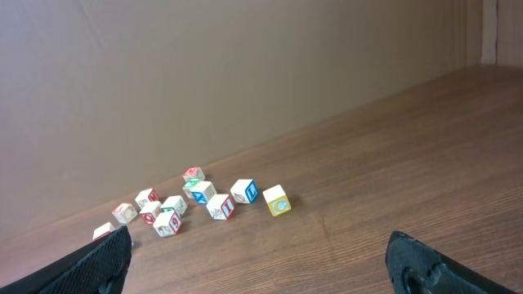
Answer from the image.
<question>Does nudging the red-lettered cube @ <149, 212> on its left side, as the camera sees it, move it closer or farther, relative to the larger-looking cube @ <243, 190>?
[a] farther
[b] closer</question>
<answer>[b]</answer>
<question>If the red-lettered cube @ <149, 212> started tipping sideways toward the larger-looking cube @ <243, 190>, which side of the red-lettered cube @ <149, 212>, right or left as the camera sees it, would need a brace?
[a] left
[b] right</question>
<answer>[b]</answer>
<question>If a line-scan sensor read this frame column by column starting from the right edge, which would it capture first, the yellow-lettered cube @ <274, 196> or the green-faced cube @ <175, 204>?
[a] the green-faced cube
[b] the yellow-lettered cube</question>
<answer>[b]</answer>
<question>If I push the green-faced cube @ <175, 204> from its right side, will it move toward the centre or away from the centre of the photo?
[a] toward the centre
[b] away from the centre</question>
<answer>[b]</answer>
